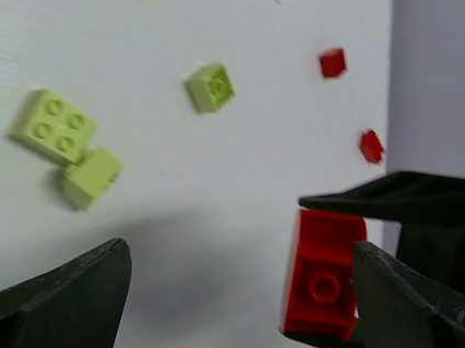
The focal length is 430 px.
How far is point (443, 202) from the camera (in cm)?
19.8
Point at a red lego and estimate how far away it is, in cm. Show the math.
Pixel: (320, 296)
Edges: (316, 333), (332, 213)
Span in pixels = sqrt((332 - 316)**2 + (333 - 213)**2) = 121 px
Physical span ~ 6.1 cm
Distance = focal length * physical span / span in pixels = 430 * 6.1 / 121 = 21.7 cm
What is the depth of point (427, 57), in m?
0.809
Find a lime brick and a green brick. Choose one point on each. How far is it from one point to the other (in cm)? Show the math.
Lime brick: pixel (84, 181), depth ~ 26.5 cm
Green brick: pixel (50, 127), depth ~ 25.3 cm
Gap across the image ~ 3.6 cm
Depth gap = 26.5 - 25.3 = 1.2 cm
Straight-line distance = sqrt(gap across the image**2 + depth gap**2) = sqrt(3.6**2 + 1.2**2) = 3.8 cm
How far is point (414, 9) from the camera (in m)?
0.814
